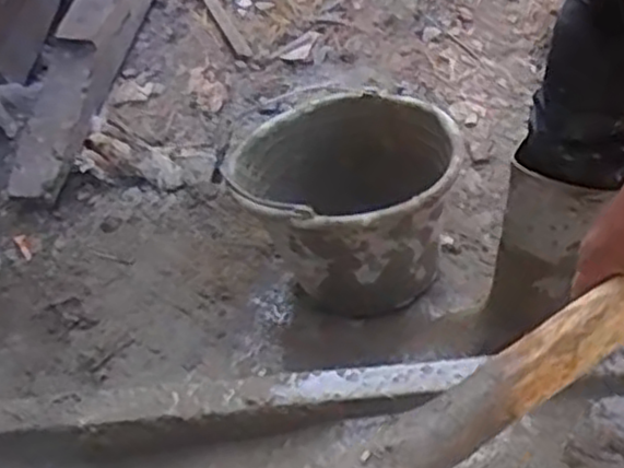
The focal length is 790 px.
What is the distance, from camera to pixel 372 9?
1.645m

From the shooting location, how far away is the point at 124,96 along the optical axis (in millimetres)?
1473

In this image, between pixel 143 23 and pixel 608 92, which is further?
pixel 143 23

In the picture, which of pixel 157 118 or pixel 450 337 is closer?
pixel 450 337

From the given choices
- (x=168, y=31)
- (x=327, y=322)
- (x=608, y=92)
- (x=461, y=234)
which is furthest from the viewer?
(x=168, y=31)

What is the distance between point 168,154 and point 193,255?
0.749ft

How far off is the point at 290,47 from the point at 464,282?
26.80 inches

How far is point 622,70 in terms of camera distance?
65.9 centimetres

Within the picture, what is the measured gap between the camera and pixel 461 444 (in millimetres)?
446

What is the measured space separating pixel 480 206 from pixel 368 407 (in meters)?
0.504

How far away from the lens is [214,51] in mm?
1562

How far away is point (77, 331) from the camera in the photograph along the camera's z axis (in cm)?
112.2

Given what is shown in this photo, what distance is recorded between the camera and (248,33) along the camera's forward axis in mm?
1601

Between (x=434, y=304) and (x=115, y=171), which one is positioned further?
(x=115, y=171)

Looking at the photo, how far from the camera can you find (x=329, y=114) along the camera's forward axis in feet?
3.745

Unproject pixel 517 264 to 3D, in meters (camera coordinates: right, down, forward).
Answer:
(0.240, 0.035, 0.913)

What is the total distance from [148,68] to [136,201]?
0.388 metres

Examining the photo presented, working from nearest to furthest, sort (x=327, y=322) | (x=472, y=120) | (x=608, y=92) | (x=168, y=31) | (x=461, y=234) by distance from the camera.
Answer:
(x=608, y=92) < (x=327, y=322) < (x=461, y=234) < (x=472, y=120) < (x=168, y=31)

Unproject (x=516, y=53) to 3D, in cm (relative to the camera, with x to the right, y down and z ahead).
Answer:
(39.2, -34.7, 150.4)

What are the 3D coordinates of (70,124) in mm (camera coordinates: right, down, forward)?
(-404, -184, 1336)

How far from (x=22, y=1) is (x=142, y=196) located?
0.582 meters

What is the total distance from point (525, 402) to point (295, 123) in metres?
0.729

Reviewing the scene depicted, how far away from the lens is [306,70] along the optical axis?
4.953 feet
